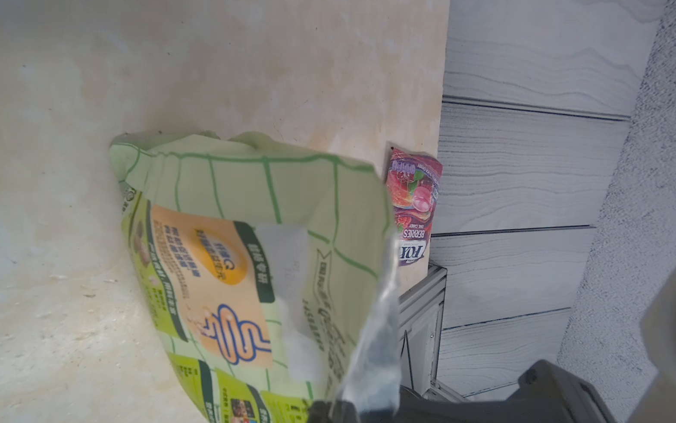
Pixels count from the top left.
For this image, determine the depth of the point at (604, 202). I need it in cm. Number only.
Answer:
41.1
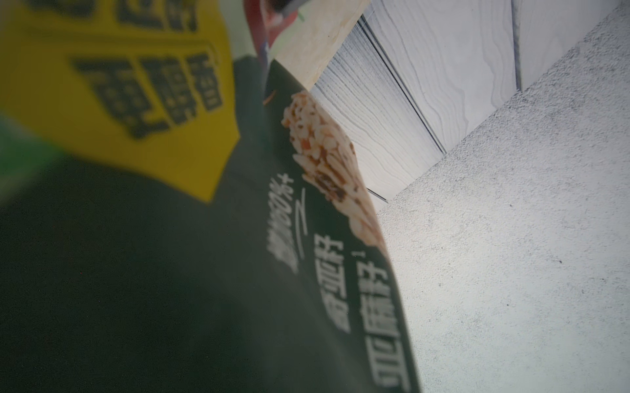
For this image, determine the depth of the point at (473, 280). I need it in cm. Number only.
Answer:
43.0
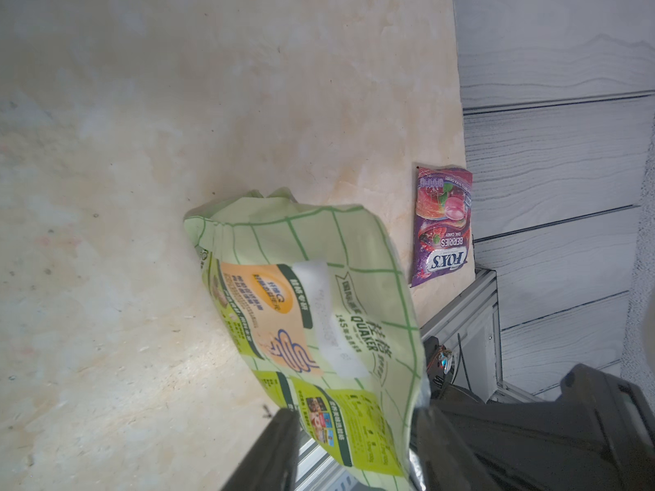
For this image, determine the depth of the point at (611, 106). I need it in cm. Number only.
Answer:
33.3
